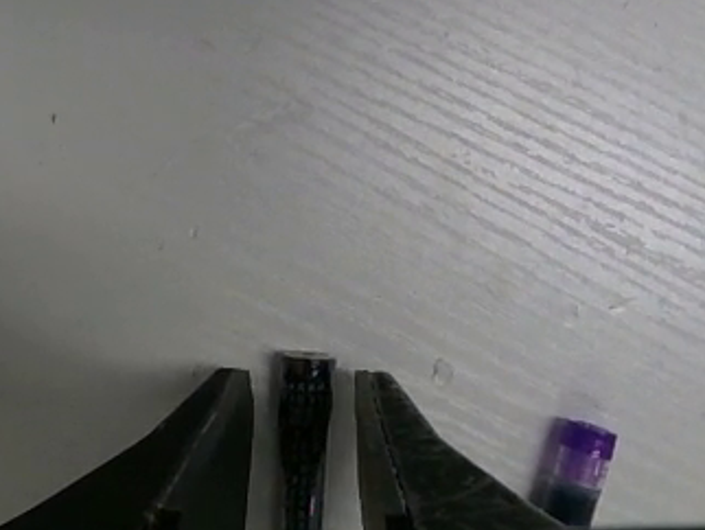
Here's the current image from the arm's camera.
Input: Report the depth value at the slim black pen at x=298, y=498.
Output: around 15.0 cm
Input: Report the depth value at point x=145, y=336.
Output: around 14.8 cm
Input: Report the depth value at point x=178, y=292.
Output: around 14.9 cm
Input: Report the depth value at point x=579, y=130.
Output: around 15.9 cm
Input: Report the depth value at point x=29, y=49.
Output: around 14.4 cm
